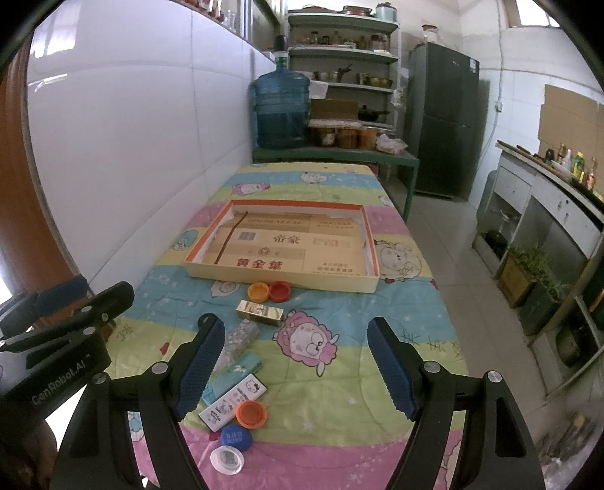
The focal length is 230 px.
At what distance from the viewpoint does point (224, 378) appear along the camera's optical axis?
22.2 cm

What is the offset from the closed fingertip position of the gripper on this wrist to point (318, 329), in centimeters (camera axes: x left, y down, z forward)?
(-2.5, 5.4, 15.6)

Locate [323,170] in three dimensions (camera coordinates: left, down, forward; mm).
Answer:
(-90, -311, 784)

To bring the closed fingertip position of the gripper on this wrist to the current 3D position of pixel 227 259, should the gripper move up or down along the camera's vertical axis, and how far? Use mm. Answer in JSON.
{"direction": "up", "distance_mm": 33}

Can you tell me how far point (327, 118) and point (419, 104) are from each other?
119.9cm

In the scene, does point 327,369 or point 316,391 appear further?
point 327,369

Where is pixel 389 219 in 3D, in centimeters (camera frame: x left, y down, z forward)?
(-21.2, -8.9, 50.6)

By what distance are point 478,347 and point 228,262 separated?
3.451 ft

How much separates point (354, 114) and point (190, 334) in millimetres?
1195

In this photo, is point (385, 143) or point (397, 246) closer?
point (397, 246)

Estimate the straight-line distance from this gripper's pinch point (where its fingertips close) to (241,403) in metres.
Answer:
0.141

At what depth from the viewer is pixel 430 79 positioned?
4.126ft

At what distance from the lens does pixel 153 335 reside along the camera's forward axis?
0.873 feet

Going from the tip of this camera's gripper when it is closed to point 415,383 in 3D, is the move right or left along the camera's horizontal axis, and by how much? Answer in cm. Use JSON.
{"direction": "right", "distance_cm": 4.0}

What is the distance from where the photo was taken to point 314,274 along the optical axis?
12.64 inches

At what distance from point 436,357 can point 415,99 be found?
7.191 ft

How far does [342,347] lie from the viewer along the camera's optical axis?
0.263m

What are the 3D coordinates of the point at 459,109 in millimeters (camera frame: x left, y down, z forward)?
(-1435, -1317, 1371)

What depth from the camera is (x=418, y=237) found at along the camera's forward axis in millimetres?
1392

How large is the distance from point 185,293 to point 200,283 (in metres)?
0.031

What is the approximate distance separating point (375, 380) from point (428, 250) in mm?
1295

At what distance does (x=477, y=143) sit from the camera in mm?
1534

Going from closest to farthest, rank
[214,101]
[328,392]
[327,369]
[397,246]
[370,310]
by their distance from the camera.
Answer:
[328,392]
[327,369]
[370,310]
[397,246]
[214,101]

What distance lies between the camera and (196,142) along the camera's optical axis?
1.666 ft

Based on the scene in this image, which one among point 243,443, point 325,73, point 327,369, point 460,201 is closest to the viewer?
point 243,443

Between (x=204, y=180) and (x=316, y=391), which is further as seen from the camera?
(x=204, y=180)

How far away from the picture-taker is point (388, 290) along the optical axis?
333 millimetres
